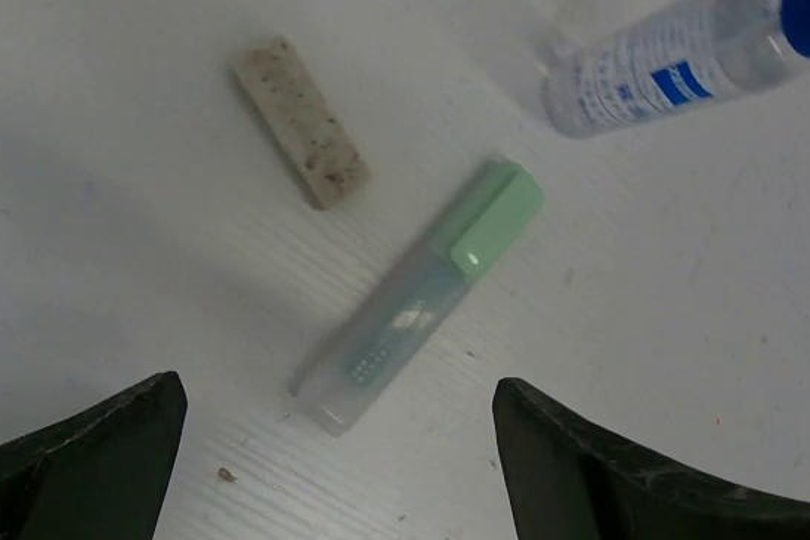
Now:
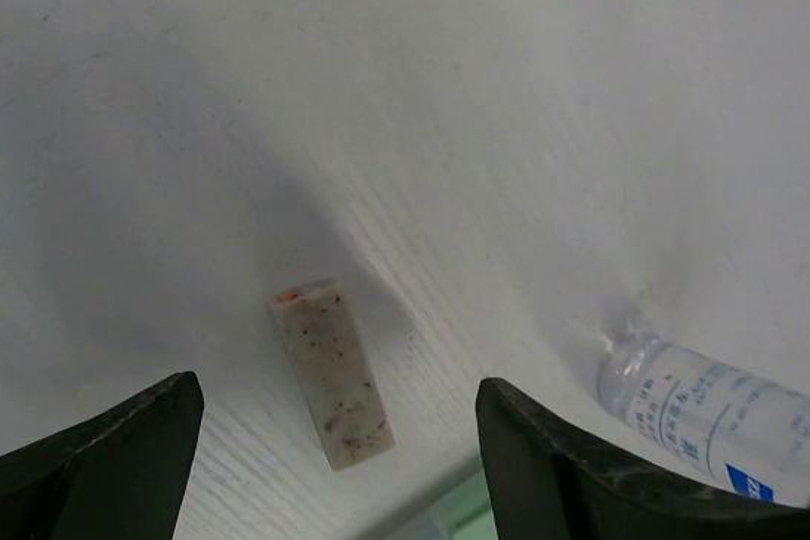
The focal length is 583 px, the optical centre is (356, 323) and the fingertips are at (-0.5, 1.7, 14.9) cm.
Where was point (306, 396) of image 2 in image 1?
[281, 138]
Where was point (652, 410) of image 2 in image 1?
[588, 87]
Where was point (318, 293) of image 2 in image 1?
[266, 43]
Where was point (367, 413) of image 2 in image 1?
[339, 147]
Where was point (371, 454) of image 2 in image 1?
[355, 187]
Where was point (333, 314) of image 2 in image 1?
[284, 59]
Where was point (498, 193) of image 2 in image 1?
out of view
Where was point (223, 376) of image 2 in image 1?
[204, 143]
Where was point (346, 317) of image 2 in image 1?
[296, 60]
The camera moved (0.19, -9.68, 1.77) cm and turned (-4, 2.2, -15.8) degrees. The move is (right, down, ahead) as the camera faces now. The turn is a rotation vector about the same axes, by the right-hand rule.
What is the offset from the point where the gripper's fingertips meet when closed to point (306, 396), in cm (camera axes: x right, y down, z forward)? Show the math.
Match in image 1: (281, 138)
Lens distortion: small
With the camera's turn undone = (281, 138) rotated by (4, -2.2, 15.8) degrees = (317, 75)
Disparity in y = 75 - 396 = -321 px
Pixels from centre = 75 - 323 = -248 px
Depth = (focal length * move down - pixels from centre * move ahead) / disparity = (583 * (-9.68) - (-248) * 1.77) / (-321) = (-5643.44 - (-438.96)) / (-321) = -5204.48 / (-321) = 16.2 cm
Right of the camera = (x - centre x) * depth / focal length = (306 - 356) * 16.2 / 583 = -1.4 cm
Down from the camera = (y - centre y) * depth / focal length = (396 - 323) * 16.2 / 583 = 2.0 cm
Offset = (right, down, depth) - fingertips = (-1.4, 2.0, 16.2) - (-0.5, 1.7, 14.9) = (-0.9, 0.3, 1.3) cm
Would closing now pinch that exact spot? maybe
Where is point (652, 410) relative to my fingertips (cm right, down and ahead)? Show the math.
Match in image 1: (588, 87)
Lens distortion: small
With the camera's turn undone = (588, 87) rotated by (4, -2.2, 15.8) degrees = (630, 114)
Disparity in y = 114 - 410 = -296 px
Pixels from centre = 114 - 323 = -209 px
Depth = (focal length * move down - pixels from centre * move ahead) / disparity = (583 * (-9.68) - (-209) * 1.77) / (-296) = (-5643.44 - (-369.93)) / (-296) = -5273.51 / (-296) = 17.8 cm
Right of the camera = (x - centre x) * depth / focal length = (652 - 356) * 17.8 / 583 = 9.0 cm
Down from the camera = (y - centre y) * depth / focal length = (410 - 323) * 17.8 / 583 = 2.7 cm
Offset = (right, down, depth) - fingertips = (9.0, 2.7, 17.8) - (-0.5, 1.7, 14.9) = (9.5, 1.0, 2.9) cm
Would closing now pinch that exact spot? no
